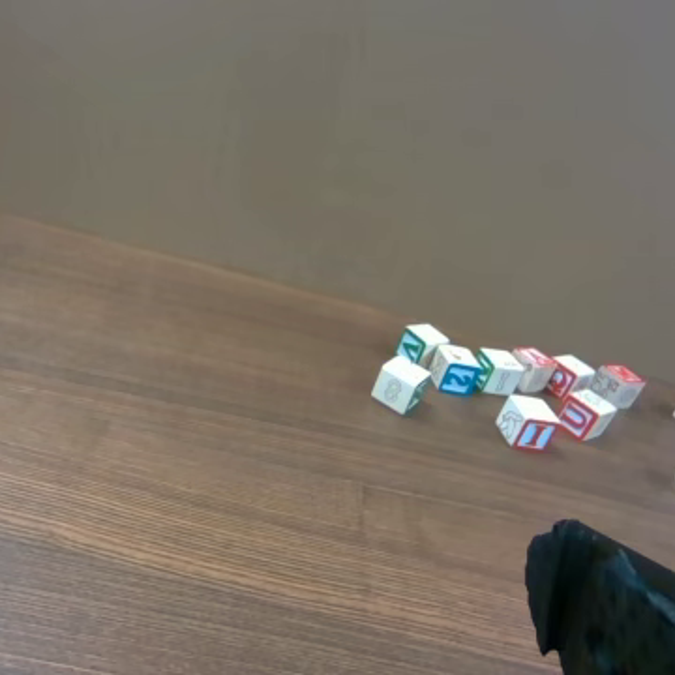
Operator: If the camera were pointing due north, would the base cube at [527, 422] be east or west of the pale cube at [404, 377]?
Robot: east
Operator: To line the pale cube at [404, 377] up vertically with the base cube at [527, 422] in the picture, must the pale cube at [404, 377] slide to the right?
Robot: yes
